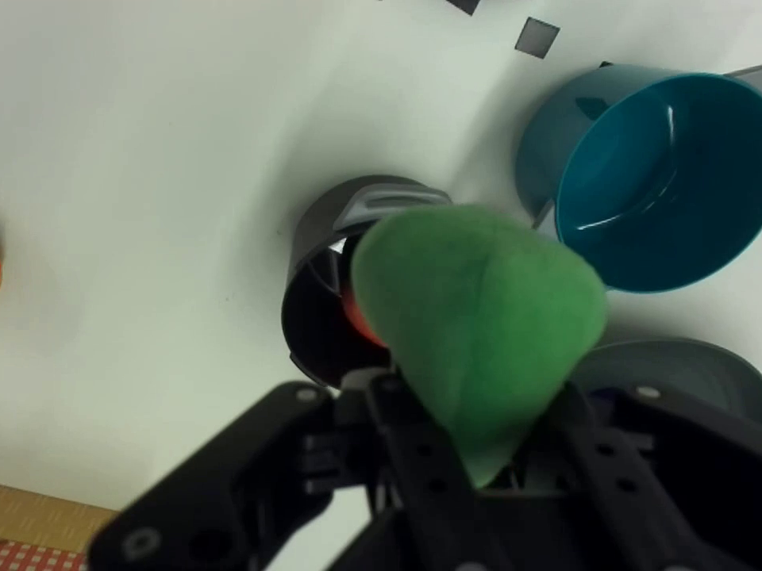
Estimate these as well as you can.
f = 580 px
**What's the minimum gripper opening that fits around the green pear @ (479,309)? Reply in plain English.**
Just about 4.8 cm.

